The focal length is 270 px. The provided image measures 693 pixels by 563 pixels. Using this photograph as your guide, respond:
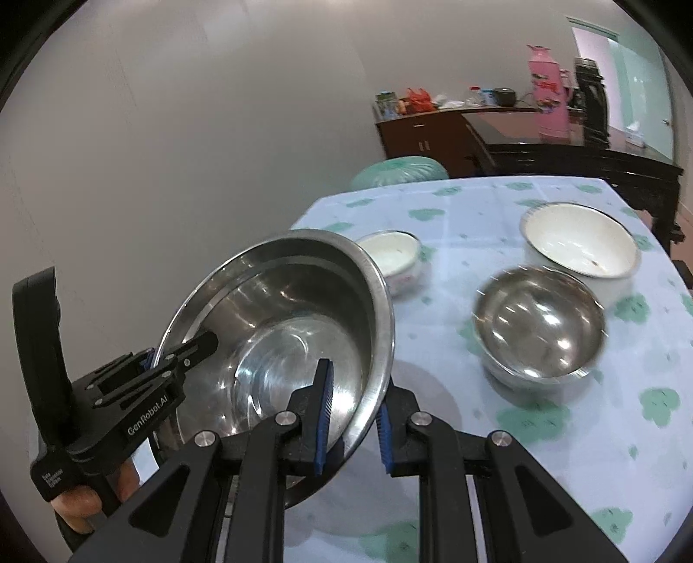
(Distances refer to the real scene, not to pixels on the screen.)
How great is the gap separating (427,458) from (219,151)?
0.944 meters

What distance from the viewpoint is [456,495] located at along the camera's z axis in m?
0.047

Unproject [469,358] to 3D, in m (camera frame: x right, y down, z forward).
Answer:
(0.117, 0.058, 0.237)

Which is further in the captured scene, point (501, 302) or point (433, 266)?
point (433, 266)

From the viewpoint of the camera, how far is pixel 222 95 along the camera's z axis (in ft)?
2.180

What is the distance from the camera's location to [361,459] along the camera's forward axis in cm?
19.9

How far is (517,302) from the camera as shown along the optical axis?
216mm

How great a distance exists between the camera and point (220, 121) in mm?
681

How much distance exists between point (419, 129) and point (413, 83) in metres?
0.589

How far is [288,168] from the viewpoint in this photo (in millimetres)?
1042

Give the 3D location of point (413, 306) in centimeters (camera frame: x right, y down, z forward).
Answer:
(7.7, 1.0, 31.1)

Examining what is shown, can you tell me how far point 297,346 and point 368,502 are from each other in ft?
0.463

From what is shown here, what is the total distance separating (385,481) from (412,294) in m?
0.219

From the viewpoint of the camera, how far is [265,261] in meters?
0.193

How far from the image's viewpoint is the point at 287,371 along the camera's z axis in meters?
0.176

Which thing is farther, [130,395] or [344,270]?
[344,270]
